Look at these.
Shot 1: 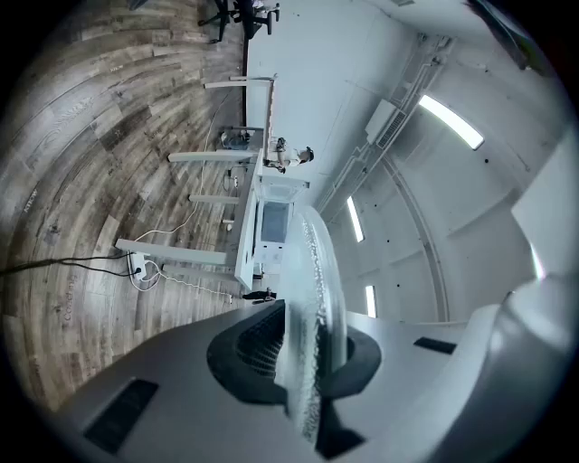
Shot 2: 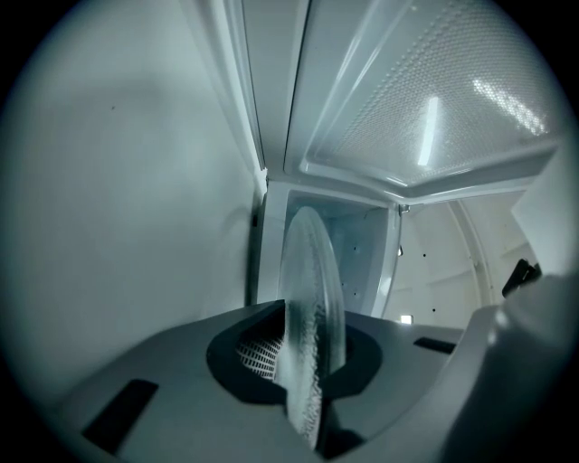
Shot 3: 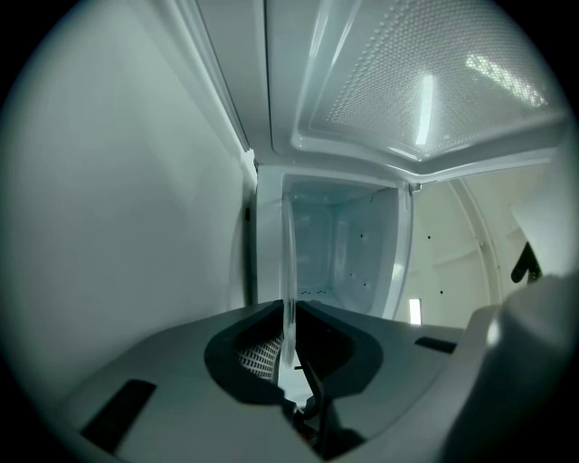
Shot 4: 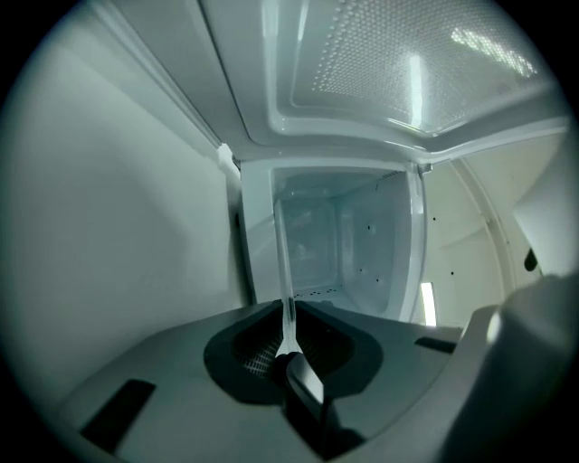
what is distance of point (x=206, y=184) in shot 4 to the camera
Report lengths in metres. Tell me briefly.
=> Point (x=206, y=184) in shot 4 sits about 0.1 m away.
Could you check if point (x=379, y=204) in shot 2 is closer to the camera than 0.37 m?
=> yes
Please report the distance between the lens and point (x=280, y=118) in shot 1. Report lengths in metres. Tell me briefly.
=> About 2.6 m from the camera.
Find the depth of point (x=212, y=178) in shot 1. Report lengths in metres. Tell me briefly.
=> Point (x=212, y=178) in shot 1 sits about 1.6 m away.
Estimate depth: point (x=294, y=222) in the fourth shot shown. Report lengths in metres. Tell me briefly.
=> Roughly 0.4 m from the viewpoint.
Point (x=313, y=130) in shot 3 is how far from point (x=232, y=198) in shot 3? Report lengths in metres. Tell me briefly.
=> Looks like 0.1 m.
